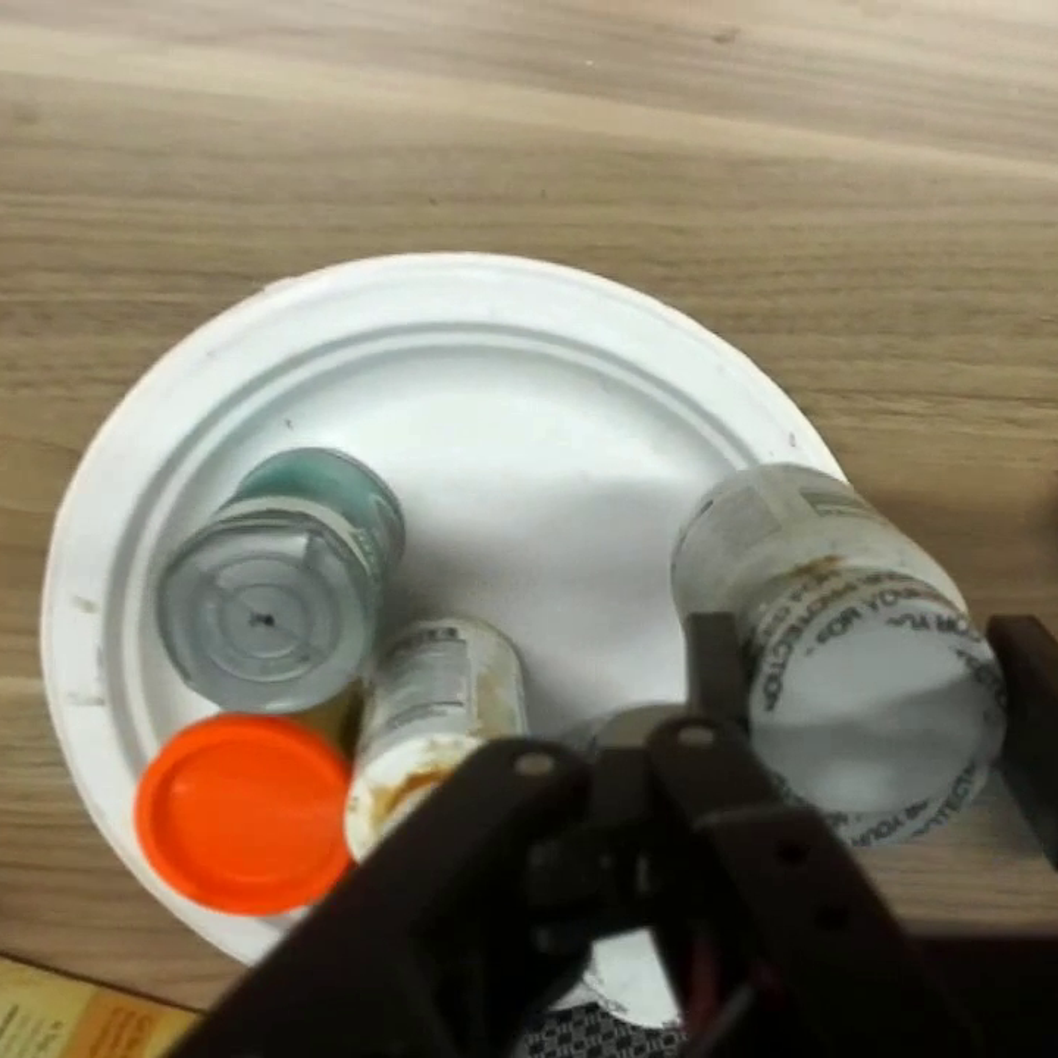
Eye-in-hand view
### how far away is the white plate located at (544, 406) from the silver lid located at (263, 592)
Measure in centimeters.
9.0cm

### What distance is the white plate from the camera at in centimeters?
28.1cm

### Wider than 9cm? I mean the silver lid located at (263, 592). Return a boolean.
False

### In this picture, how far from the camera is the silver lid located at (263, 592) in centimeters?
22.4cm

